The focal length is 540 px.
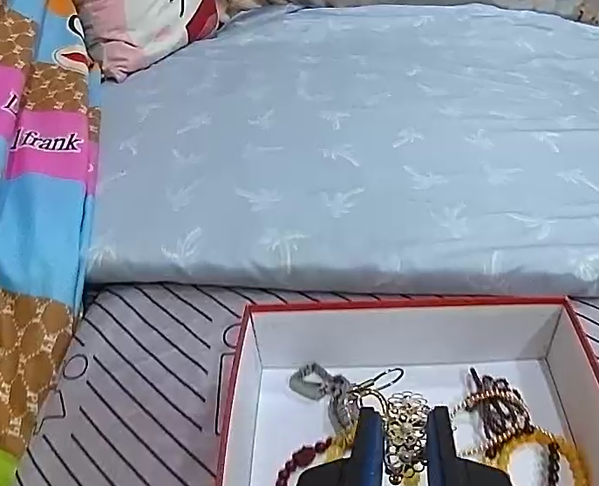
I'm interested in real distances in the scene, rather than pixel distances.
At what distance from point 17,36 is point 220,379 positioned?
0.539m

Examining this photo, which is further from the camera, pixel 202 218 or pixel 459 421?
pixel 202 218

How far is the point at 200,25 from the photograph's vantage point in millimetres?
975

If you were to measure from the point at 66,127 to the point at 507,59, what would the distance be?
711 mm

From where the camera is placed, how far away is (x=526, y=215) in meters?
0.477

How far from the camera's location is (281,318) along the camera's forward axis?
0.368m

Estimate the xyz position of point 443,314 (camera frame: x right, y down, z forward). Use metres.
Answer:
(0.098, 0.049, 0.357)

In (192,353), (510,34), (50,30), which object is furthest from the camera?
(510,34)

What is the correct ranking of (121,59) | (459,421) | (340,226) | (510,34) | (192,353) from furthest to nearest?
(510,34)
(121,59)
(340,226)
(192,353)
(459,421)

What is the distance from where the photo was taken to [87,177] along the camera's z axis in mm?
539

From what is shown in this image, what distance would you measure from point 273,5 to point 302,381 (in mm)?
937

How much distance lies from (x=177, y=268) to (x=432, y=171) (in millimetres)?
276

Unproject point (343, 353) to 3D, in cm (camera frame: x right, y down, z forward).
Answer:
(3.1, 8.0, 38.2)

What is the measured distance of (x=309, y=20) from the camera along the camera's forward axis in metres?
0.986

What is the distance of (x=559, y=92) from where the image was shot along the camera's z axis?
73.6 centimetres

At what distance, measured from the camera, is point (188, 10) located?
3.030 feet

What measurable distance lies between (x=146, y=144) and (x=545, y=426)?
0.526 meters

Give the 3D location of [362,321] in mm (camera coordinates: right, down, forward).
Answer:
(43, 54, 365)

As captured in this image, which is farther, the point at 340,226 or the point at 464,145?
the point at 464,145

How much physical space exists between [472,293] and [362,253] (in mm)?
98

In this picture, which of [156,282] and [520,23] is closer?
[156,282]

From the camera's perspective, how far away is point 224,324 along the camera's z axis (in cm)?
43.5

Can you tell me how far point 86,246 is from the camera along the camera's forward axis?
47.4 centimetres
